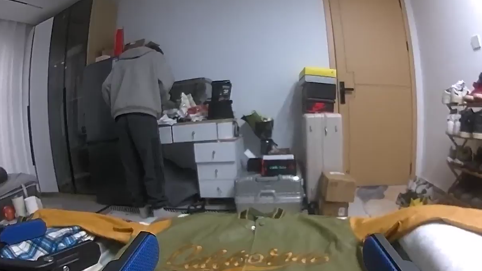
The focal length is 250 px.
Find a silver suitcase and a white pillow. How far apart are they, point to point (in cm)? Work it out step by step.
Silver suitcase: at (260, 193), depth ~ 159.0 cm
White pillow: at (434, 248), depth ~ 29.1 cm
Difference across the image ~ 28.6 cm
Depth difference = 159.0 - 29.1 = 129.9 cm
Total distance = sqrt(difference across the image**2 + depth difference**2) = sqrt(28.6**2 + 129.9**2) = 133.0 cm
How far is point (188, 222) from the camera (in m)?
0.64
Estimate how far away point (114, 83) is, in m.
1.36
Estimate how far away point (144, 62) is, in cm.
136.5
